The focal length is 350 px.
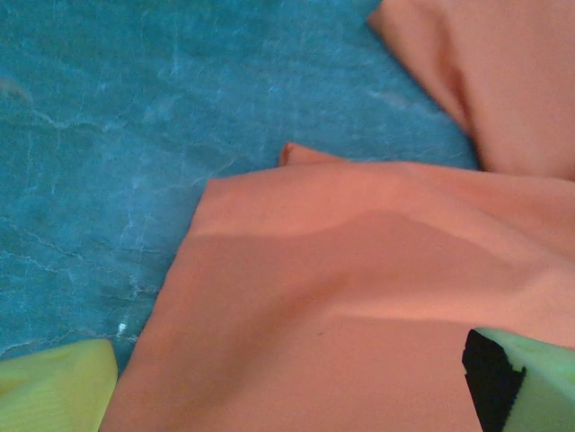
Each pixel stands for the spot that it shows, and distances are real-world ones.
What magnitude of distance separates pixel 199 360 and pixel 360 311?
93 mm

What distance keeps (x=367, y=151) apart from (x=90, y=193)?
0.18m

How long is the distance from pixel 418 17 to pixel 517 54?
0.327ft

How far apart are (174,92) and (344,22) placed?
13.3cm

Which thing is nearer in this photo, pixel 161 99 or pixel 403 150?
pixel 161 99

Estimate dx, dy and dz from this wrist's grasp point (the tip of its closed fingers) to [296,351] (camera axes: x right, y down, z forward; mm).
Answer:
(6, 37, 95)

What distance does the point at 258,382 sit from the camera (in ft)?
0.59

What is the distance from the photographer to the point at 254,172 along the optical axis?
0.21 m

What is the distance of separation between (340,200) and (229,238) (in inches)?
2.74

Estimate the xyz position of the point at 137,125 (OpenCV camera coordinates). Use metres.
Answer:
(-0.084, -0.052, 0.202)

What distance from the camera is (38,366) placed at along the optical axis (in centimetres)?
7.5

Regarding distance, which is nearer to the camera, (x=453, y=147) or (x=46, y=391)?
(x=46, y=391)

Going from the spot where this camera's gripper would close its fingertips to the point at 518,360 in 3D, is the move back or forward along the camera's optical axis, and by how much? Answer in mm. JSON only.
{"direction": "back", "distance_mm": 21}

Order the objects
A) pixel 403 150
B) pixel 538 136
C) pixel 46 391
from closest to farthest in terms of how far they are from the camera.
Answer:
1. pixel 46 391
2. pixel 403 150
3. pixel 538 136

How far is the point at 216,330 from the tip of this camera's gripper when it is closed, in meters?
0.10

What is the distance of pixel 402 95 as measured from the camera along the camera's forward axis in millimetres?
261

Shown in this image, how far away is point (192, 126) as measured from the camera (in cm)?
21.2

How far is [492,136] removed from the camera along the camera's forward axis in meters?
0.27

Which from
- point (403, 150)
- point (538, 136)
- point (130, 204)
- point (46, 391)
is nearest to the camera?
point (46, 391)

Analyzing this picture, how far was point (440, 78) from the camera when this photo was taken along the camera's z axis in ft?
0.85

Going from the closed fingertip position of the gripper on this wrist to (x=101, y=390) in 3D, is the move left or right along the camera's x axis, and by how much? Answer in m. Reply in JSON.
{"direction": "left", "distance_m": 0.047}

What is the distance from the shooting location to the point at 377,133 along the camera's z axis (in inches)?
9.87

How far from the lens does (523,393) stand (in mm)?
71

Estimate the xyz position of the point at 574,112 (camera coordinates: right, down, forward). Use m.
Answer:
(0.244, -0.087, 0.293)

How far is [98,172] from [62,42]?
7.5 centimetres

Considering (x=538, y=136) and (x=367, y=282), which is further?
(x=538, y=136)

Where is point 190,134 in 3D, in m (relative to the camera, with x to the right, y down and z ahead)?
(-0.055, -0.049, 0.211)
